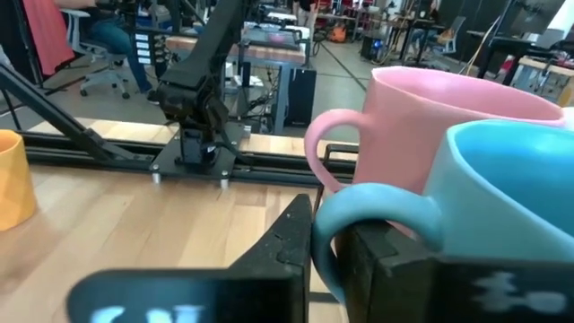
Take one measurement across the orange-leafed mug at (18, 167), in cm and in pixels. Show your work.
Physical span ≈ 10.6 cm
Edges: (18, 135), (18, 223)
Span in pixels = 223 - 135 = 88 px
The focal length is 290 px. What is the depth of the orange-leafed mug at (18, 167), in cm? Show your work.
Depth = focal length * physical span / span in pixels = 290 * 10.6 / 88 = 34.9 cm
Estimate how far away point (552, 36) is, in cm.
291.6
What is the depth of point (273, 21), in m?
2.284
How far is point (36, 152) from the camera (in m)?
0.457
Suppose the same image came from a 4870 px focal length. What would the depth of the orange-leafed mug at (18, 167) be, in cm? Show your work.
Depth = focal length * physical span / span in pixels = 4870 * 10.6 / 88 = 586.6 cm
